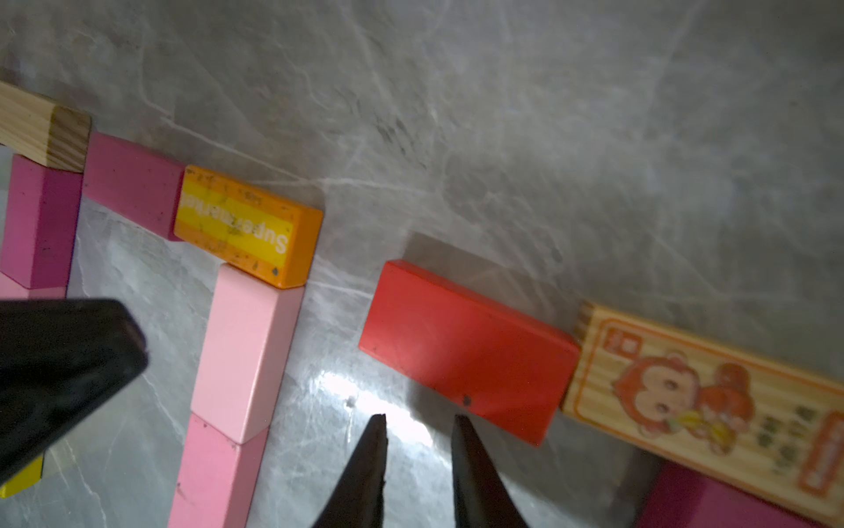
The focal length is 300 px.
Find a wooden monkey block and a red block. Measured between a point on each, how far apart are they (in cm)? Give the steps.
Wooden monkey block: at (703, 401), depth ≈ 7.1 cm
Red block: at (466, 352), depth ≈ 8.7 cm
Offset in the image plane ≈ 5.5 cm
Depth offset = 8.7 - 7.1 = 1.6 cm
Total distance = √(offset in the image plane² + depth offset²) = √(5.5² + 1.6²) = 5.7 cm
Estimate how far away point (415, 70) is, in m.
0.103
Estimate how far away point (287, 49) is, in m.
0.119
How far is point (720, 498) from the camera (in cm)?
7.1
